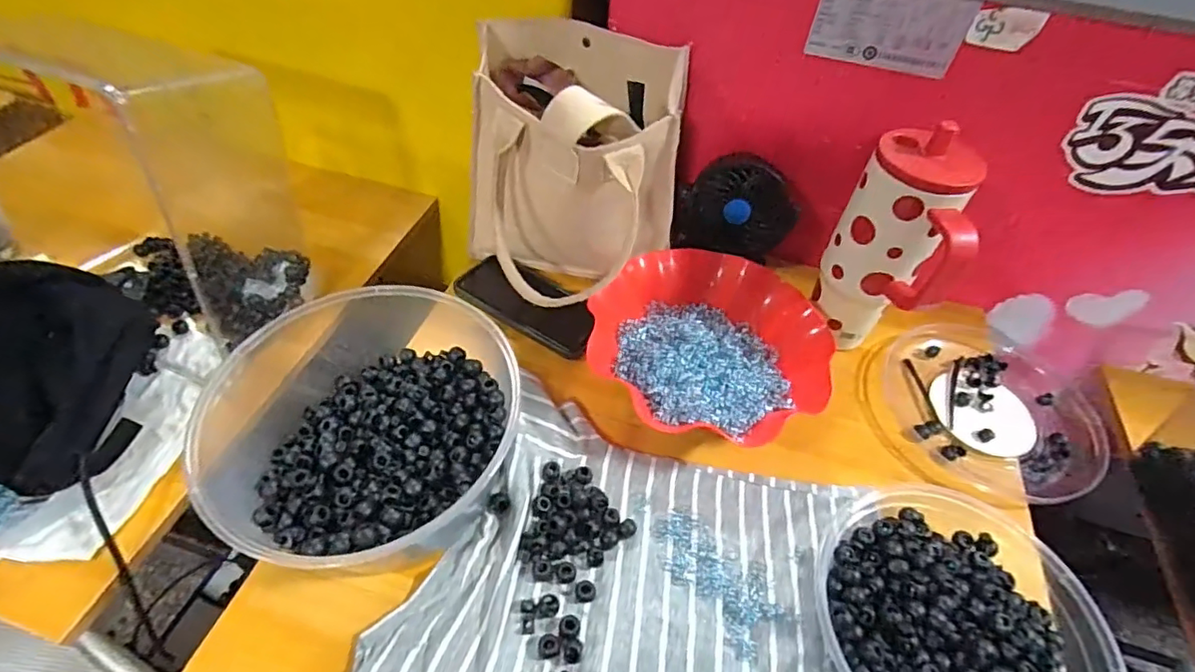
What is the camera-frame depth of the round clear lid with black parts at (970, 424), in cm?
55.6
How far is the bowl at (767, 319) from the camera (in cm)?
54.5
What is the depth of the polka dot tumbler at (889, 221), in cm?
51.4
